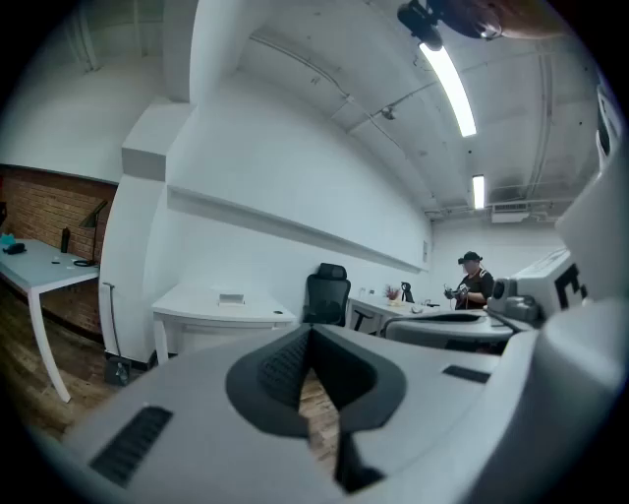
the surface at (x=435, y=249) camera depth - 3.81m.
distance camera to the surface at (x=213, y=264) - 1.09m.
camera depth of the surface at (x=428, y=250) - 3.71m.
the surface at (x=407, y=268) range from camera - 3.02m.
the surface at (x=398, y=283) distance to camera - 2.77m.
